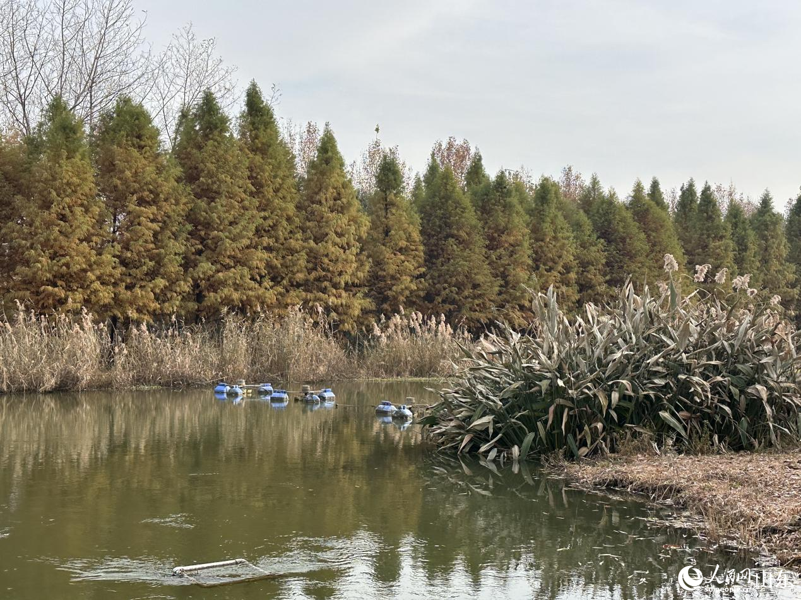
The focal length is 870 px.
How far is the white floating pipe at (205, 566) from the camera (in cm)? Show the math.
Edge pixels: (172, 571), (245, 561)
Actual span ≈ 37.0 cm
Span in the image = √((245 − 172)² + (571 − 561)²) = 74 px
Depth = focal length × actual span / span in the image = 870 × 37.0 / 74 = 435.0 cm
